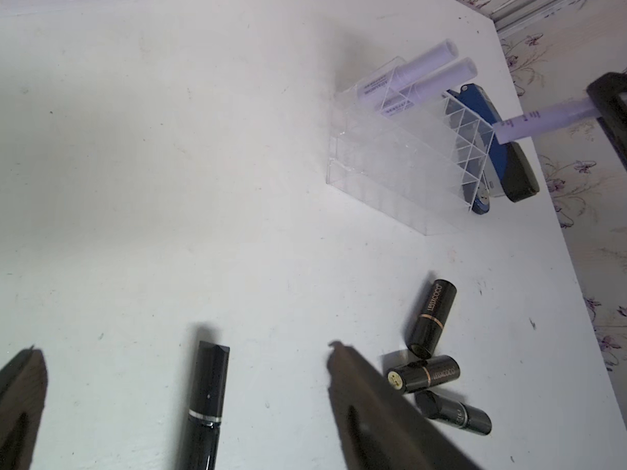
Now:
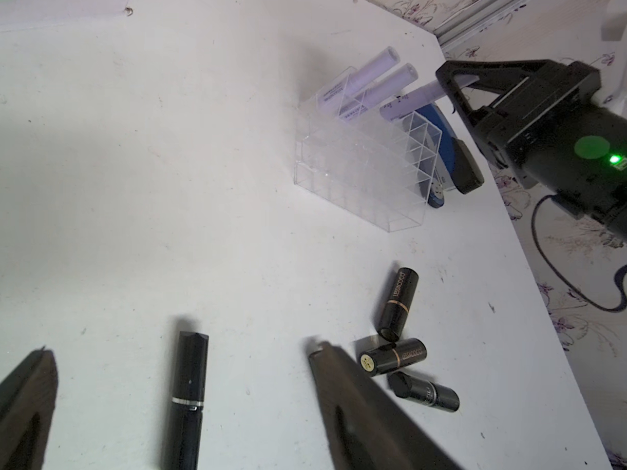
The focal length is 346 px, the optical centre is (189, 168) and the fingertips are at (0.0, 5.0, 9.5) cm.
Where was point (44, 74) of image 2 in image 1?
[67, 60]
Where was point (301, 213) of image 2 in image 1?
[333, 216]
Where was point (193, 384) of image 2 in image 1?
[211, 399]
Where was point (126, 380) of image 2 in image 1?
[143, 388]
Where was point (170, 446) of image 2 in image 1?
[185, 457]
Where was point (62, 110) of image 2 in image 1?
[85, 100]
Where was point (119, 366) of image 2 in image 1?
[136, 374]
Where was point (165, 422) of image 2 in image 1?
[181, 434]
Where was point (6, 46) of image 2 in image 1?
[28, 29]
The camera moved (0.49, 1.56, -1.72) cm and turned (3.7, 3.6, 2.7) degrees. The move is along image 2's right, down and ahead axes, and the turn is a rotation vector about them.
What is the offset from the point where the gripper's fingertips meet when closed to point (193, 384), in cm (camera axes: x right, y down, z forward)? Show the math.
Match in image 1: (211, 399)
Lens distortion: small
Corrected for the turn = (211, 399) rotated by (-3.7, -3.6, -2.7) degrees = (202, 431)
Parallax in y = 431 - 384 = 47 px
Pixels from centre = 431 - 168 = 263 px
Depth = (focal length * move down - pixels from centre * move ahead) / parallax = (346 * 1.56 - 263 * (-1.72)) / 47 = (539.76 - (-452.36)) / 47 = 992.12 / 47 = 21.1 cm
Right of the camera: about 0.2 cm
Down from the camera: about 12.4 cm
Offset = (right, down, depth) - fingertips = (0.2, 12.4, 21.1) - (0.0, 5.0, 9.5) = (0.2, 7.4, 11.6) cm
Would the fingertips close on that exact spot? no
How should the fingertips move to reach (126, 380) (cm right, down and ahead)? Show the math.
Match in image 1: (143, 388)
Lens distortion: small
Corrected for the turn = (143, 388) rotated by (-3.7, -3.6, -2.7) degrees = (130, 426)
Parallax in y = 426 - 380 = 46 px
Pixels from centre = 426 - 168 = 258 px
Depth = (focal length * move down - pixels from centre * move ahead) / parallax = (346 * 1.56 - 258 * (-1.72)) / 46 = (539.76 - (-443.76)) / 46 = 983.52 / 46 = 21.4 cm
Right of the camera: about -3.9 cm
Down from the camera: about 12.3 cm
Offset = (right, down, depth) - fingertips = (-3.9, 12.3, 21.4) - (0.0, 5.0, 9.5) = (-3.9, 7.3, 11.9) cm
Would the fingertips close on that exact spot? no
